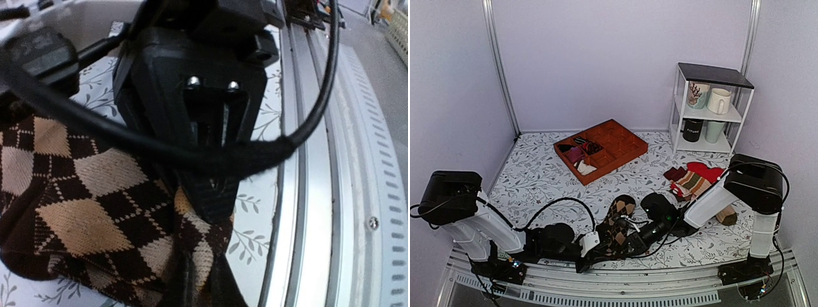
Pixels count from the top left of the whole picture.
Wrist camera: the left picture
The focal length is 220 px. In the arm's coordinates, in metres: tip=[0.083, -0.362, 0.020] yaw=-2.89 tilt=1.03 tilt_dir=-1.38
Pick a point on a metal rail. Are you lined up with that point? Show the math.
Metal rail: pixel (357, 160)
Going straight down, the gripper lands at: (202, 260)
Offset right in the image ≈ 0.129 m
Offset up in the image ≈ 0.066 m
Image right, in the arm's axes = (cos(yaw), sin(yaw)) = (cos(-2.89), sin(-2.89)) = (-0.969, -0.249)
Image up, in the arm's axes = (-sin(yaw), cos(yaw)) = (0.249, -0.969)
Move = offset right × image right + offset up × image up = 0.129 × (-0.969, -0.249) + 0.066 × (0.249, -0.969) = (-0.109, -0.096) m
Goal = tip + move = (0.083, -0.362) + (-0.109, -0.096) = (-0.026, -0.458) m
Distance to move = √((-0.109)² + (-0.096)²) = 0.145 m
Lined up (within 0.02 m)? 0.145 ≥ 0.02, so no
